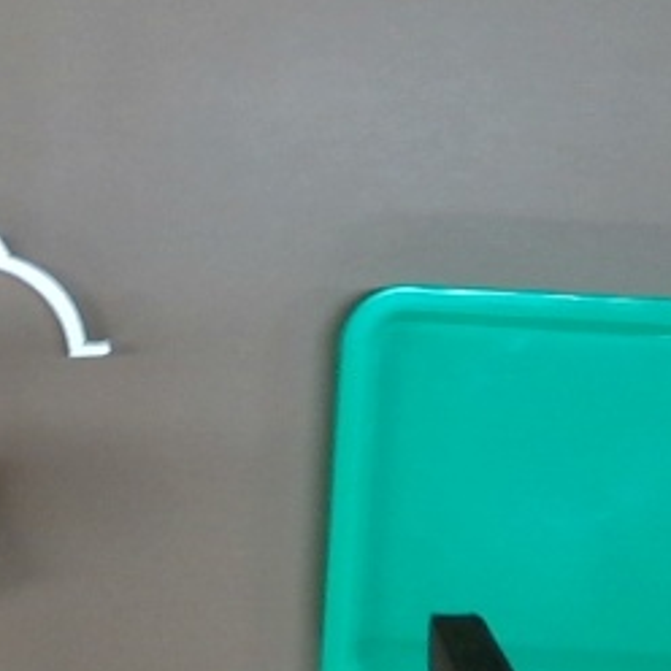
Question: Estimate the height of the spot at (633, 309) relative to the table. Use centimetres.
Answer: 2.2 centimetres.

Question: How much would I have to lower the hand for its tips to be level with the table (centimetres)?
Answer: 45.8 centimetres.

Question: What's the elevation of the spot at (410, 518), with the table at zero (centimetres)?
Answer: 0.0 centimetres.

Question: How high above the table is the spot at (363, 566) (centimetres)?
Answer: 2.2 centimetres.

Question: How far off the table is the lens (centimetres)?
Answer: 61.8 centimetres.

